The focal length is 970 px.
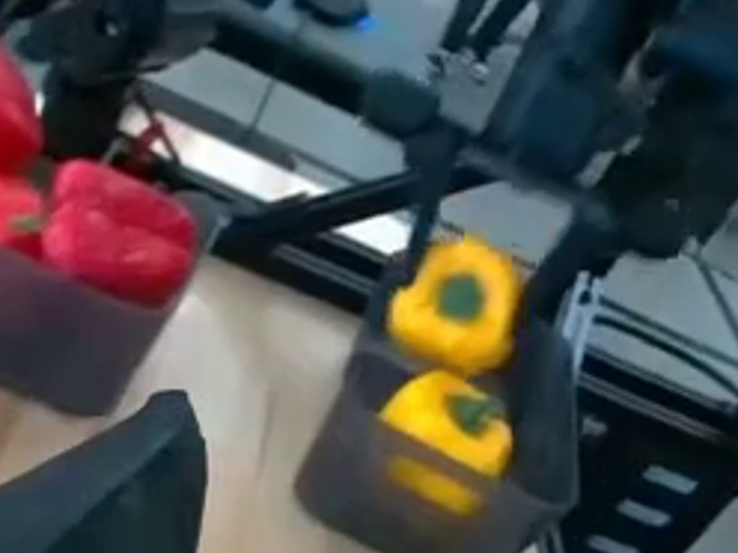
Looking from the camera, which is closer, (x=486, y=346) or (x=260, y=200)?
(x=486, y=346)

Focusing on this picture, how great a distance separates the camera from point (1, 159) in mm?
513

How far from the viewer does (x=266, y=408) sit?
0.583m

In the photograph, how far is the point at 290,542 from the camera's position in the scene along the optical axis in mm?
504

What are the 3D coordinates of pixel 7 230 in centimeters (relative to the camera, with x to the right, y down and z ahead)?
(-17.3, -2.2, 47.4)

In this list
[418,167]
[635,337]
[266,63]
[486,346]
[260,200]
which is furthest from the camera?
[266,63]

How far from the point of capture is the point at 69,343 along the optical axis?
1.578 feet

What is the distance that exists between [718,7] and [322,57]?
1.768 feet

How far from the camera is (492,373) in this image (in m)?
0.585

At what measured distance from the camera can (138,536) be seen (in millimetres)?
87

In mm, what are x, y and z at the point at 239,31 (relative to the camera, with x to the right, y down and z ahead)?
(-125, -240, 949)

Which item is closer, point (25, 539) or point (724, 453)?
point (25, 539)

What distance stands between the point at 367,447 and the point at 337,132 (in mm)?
501

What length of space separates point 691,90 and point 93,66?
13.55 inches

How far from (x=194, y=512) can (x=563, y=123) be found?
0.407 meters

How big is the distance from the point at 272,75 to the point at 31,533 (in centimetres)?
92.9

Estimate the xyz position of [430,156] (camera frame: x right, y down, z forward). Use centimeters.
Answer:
(3.3, -6.3, 50.4)

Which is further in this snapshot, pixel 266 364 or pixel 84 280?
pixel 266 364

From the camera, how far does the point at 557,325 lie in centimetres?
67.3

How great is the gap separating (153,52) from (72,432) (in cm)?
22.9

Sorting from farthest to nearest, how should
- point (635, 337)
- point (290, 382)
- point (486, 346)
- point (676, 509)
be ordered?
point (635, 337) > point (676, 509) > point (290, 382) > point (486, 346)

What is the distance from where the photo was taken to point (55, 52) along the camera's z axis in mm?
589

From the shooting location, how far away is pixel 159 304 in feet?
1.583
